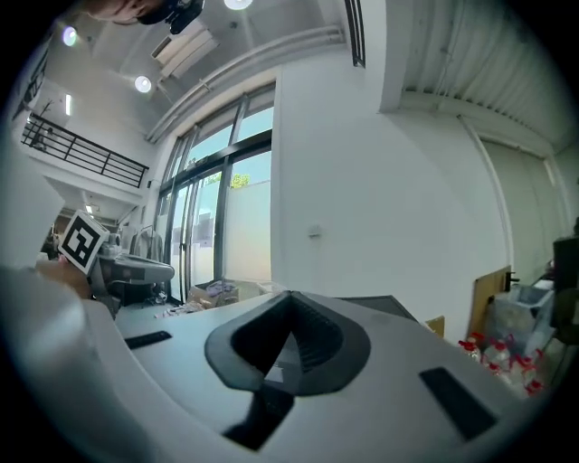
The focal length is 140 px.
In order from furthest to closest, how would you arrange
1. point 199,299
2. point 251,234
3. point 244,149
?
1. point 244,149
2. point 251,234
3. point 199,299

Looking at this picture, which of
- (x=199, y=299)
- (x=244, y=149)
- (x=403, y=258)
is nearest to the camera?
(x=403, y=258)

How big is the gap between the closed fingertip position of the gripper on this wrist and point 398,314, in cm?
48.1

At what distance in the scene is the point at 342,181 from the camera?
1.039 meters

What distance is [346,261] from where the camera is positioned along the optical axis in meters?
0.942

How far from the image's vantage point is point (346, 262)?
941 millimetres

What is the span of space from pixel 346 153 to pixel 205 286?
190.4 cm

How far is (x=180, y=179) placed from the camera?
247.0 cm

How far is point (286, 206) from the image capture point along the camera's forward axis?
3.813 ft

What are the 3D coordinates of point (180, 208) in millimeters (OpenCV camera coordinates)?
(-2352, -402, 2381)

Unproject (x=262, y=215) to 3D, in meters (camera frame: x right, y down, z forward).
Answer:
(-0.366, -0.147, 1.652)

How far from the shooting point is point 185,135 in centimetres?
334.3

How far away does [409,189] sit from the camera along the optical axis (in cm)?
86.0

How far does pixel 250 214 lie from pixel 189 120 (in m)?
4.115

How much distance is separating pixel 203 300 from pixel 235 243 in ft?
2.662

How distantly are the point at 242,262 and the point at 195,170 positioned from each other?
7.027ft

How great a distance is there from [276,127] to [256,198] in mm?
902

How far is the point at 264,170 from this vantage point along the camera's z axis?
1.795m

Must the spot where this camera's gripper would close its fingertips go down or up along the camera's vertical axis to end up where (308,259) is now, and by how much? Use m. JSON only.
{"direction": "down", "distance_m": 0.191}

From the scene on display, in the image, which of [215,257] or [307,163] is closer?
[307,163]

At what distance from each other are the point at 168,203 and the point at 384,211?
4198mm

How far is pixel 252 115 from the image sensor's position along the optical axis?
2183 mm

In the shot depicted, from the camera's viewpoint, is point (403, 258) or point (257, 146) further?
point (257, 146)

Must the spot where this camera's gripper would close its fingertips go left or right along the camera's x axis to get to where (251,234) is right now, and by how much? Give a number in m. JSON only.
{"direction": "left", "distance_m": 0.499}

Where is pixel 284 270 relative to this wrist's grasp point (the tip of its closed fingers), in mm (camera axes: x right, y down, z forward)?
(-58, 301, 975)

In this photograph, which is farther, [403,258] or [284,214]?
[284,214]

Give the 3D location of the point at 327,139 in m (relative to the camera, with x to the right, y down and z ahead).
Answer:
(0.333, -0.829, 1.136)
